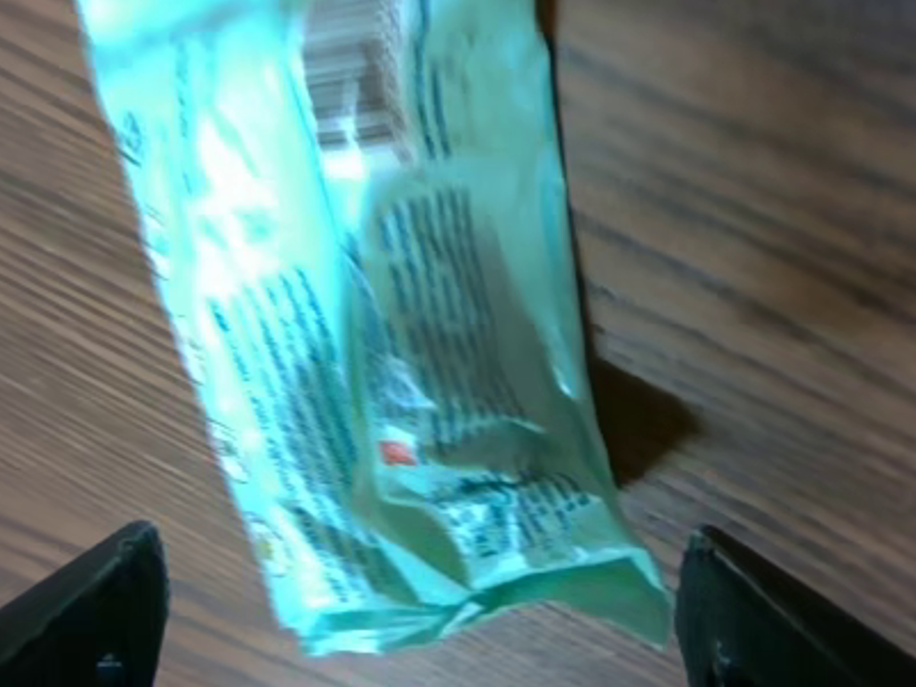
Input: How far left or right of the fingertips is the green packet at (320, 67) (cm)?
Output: left by 1.3 centimetres
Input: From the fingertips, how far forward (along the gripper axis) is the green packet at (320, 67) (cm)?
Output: 3.0 centimetres
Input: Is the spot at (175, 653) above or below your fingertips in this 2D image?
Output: below
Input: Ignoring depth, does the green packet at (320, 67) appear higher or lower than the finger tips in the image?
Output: higher
